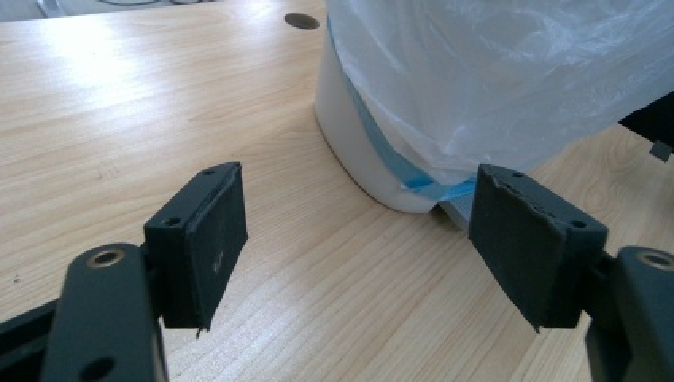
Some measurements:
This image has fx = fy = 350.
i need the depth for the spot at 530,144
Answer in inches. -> 7.4 inches.
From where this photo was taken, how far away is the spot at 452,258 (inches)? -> 10.1 inches.
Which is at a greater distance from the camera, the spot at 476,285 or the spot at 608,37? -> The spot at 476,285.
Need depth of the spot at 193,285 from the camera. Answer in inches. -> 2.9 inches.
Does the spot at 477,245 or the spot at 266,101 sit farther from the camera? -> The spot at 266,101.
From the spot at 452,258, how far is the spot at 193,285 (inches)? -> 8.6 inches.
